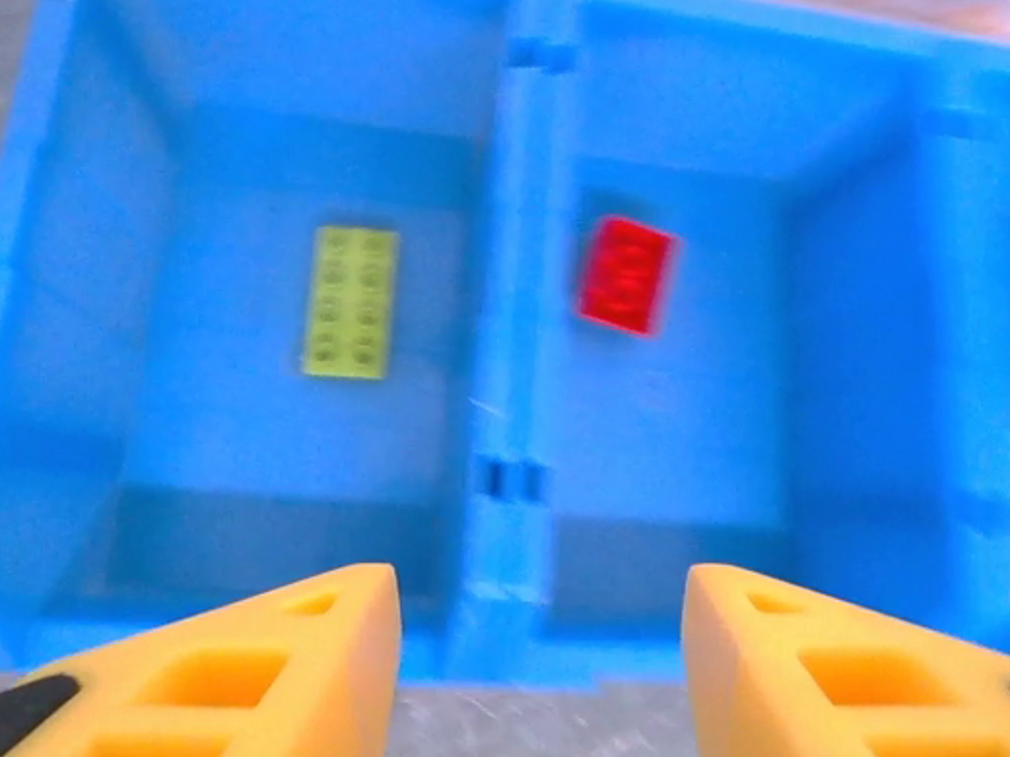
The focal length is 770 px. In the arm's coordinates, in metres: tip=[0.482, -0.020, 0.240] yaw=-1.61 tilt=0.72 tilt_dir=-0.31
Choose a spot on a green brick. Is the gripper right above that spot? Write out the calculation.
Green brick: at (350, 301)
Going straight down, the gripper lands at: (420, 533)
Error right in the picture ≈ -0.031 m
Error up in the picture ≈ 0.094 m
Picture right, in the arm's axes = (cos(yaw), sin(yaw)) = (cos(-1.61), sin(-1.61)) = (-0.039, -0.999)
Picture up, in the arm's axes = (-sin(yaw), cos(yaw)) = (0.999, -0.039)
Move = error right × picture right + error up × picture up = -0.031 × (-0.039, -0.999) + 0.094 × (0.999, -0.039) = (0.095, 0.027) m
Target = tip + move = (0.482, -0.020) + (0.095, 0.027) = (0.577, 0.007) m
Distance to move = √(0.095² + 0.027²) = 0.099 m
Lined up (within 0.02 m)? 0.099 ≥ 0.02, so no
